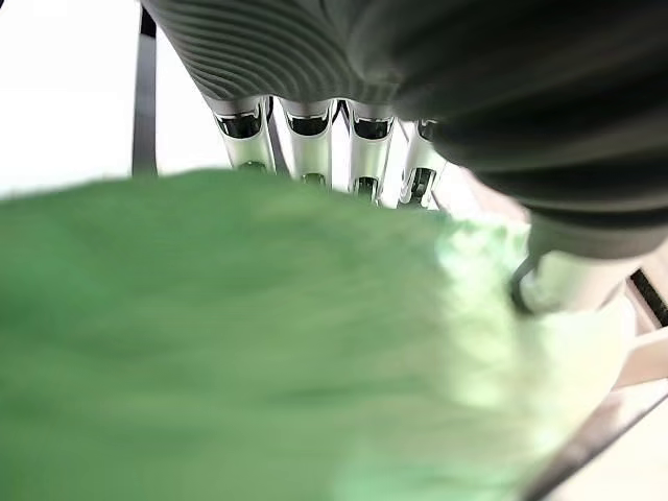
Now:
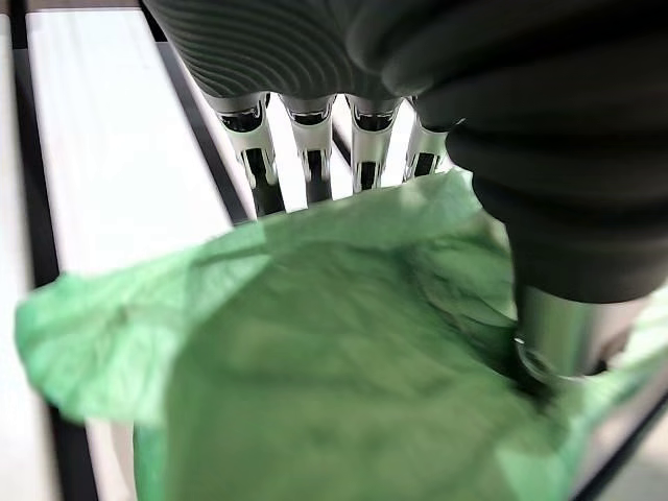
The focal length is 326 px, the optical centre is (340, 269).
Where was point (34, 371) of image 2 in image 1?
out of view
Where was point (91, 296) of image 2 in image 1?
out of view
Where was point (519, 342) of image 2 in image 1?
on the gripper
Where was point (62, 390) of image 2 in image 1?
out of view
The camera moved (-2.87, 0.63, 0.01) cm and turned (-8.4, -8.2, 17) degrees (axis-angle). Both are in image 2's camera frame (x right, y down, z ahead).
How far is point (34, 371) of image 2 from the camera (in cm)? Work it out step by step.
Match in image 1: out of view, so can't triangulate
Depth by eye ≈ 11.2 cm
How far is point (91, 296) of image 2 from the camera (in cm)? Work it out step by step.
Match in image 1: out of view, so can't triangulate
Depth by eye ≈ 12.4 cm
